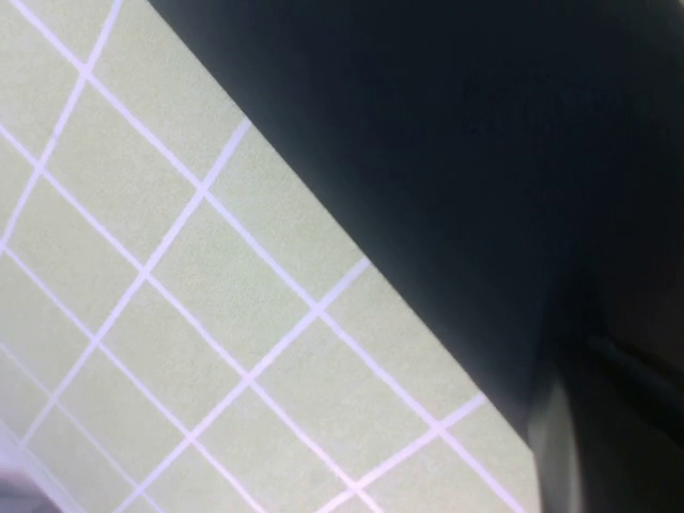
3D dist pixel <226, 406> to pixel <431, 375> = 7.5 cm.
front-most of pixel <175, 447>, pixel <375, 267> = Pixel <375, 267>.
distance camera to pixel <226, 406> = 21.8 cm.
